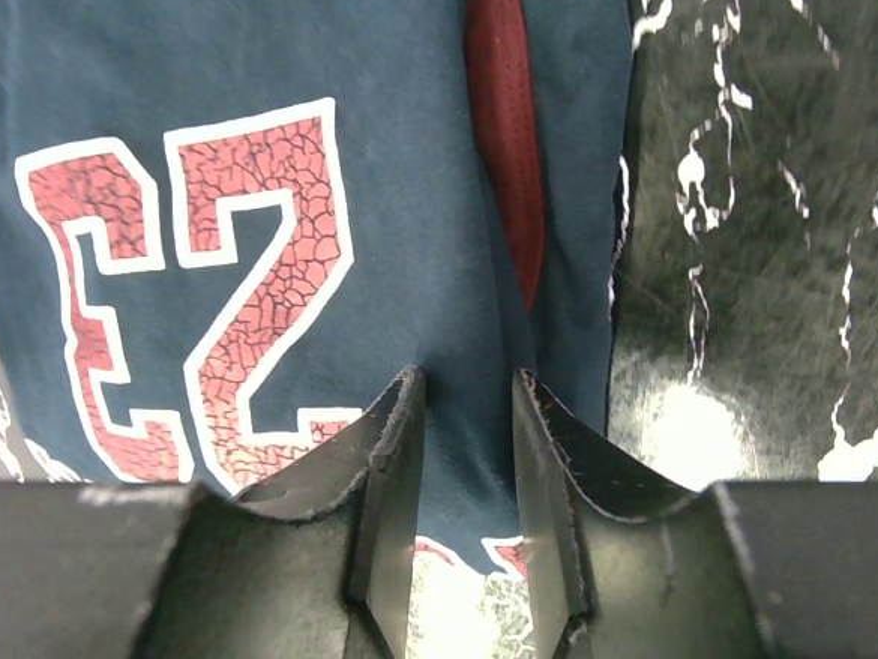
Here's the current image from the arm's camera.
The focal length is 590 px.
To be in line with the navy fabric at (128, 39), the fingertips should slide 3.8in left.
